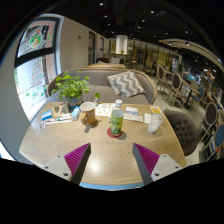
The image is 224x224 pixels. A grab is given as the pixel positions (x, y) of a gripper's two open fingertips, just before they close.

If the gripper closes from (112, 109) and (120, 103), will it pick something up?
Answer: Yes

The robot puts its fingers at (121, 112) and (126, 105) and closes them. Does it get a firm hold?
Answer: No

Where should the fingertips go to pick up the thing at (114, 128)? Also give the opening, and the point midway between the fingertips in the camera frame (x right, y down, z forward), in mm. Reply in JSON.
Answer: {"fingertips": [[111, 105], [124, 109]], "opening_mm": 62, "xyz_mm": [22, -17, 390]}

